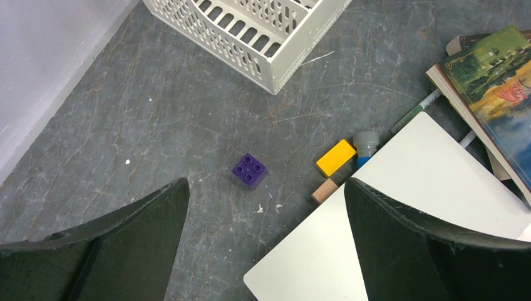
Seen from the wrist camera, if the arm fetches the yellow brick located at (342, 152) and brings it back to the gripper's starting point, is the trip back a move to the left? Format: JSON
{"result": "yes"}

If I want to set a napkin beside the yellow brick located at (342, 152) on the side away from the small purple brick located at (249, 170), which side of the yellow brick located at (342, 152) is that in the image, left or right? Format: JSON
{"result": "right"}

